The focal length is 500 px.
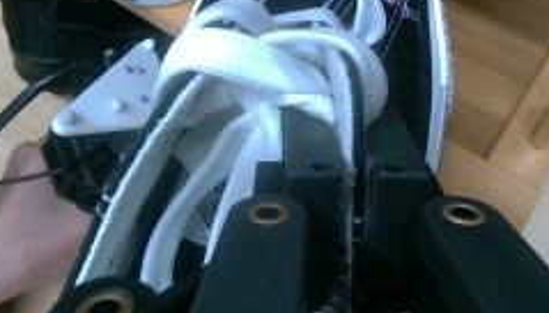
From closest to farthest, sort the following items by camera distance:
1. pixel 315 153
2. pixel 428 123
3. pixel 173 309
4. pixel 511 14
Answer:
pixel 173 309 → pixel 315 153 → pixel 428 123 → pixel 511 14

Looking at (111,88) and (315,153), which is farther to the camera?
(111,88)

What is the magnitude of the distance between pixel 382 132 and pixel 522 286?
42 millimetres

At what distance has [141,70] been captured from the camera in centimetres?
28.1

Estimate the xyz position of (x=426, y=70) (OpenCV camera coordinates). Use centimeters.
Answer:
(4.0, -2.3, 13.0)

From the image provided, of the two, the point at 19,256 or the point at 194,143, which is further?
the point at 19,256

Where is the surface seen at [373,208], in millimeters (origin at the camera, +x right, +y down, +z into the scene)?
(16, 8, 83)

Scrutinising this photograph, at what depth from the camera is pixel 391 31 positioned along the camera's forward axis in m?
0.137

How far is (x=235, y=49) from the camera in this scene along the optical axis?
10.3 cm

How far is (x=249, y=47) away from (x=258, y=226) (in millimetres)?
46

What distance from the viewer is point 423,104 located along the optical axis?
128 millimetres

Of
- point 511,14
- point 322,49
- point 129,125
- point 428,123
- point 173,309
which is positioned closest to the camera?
point 173,309

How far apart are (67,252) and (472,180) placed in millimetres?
253

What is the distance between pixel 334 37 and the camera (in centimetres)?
10.5

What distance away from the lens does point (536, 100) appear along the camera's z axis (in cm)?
19.1

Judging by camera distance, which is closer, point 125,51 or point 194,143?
point 194,143

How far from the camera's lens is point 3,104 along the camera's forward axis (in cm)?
44.1

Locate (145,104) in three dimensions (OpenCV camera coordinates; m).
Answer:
(-0.069, -0.028, 0.268)

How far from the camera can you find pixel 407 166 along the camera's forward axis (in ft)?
0.271

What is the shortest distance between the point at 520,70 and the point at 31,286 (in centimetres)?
30.7

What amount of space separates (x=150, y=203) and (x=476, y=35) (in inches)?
6.37

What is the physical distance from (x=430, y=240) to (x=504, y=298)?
1.4 cm

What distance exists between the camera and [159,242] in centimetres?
12.6
